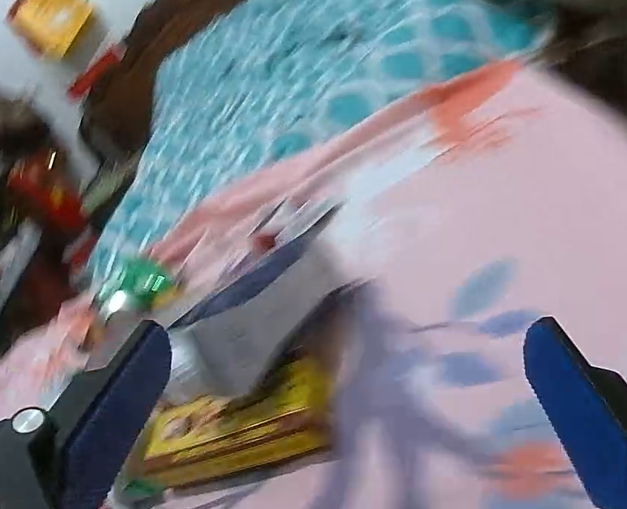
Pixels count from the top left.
> Which is farther away in this picture, the spot at (x=107, y=125) or the spot at (x=322, y=45)?
The spot at (x=107, y=125)
> Need to know if the spot at (x=573, y=272) is further from the camera than the spot at (x=344, y=33).
No
> Say how far the spot at (x=620, y=305) is from the spot at (x=604, y=98).
0.37 m
> Distance of the spot at (x=604, y=98) from the lens?
0.43 m
> What's the distance to the spot at (x=620, y=305) from the camera position?
0.18 m
> What is the distance between the camera and the spot at (x=430, y=415)?
0.20 m
